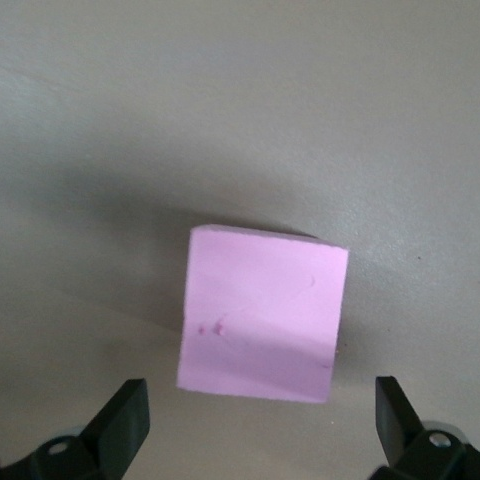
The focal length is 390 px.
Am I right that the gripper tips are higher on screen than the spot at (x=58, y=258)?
no
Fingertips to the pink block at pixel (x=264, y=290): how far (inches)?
1.7 inches
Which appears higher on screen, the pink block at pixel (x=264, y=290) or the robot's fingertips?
the pink block at pixel (x=264, y=290)
